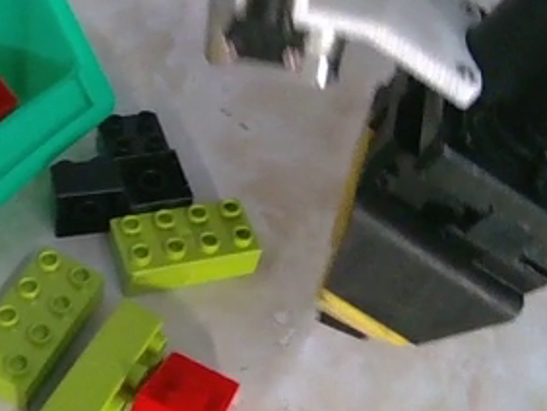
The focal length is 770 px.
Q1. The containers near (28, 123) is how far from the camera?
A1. 0.338 m

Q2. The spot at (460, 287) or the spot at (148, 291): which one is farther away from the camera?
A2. The spot at (148, 291)

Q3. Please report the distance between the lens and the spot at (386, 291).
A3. 0.244 m

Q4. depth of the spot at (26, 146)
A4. 0.336 m

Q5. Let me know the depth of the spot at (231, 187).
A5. 0.397 m

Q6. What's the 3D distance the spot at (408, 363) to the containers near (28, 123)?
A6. 0.202 m

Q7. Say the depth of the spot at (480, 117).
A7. 0.216 m

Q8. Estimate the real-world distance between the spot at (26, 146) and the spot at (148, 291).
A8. 0.087 m

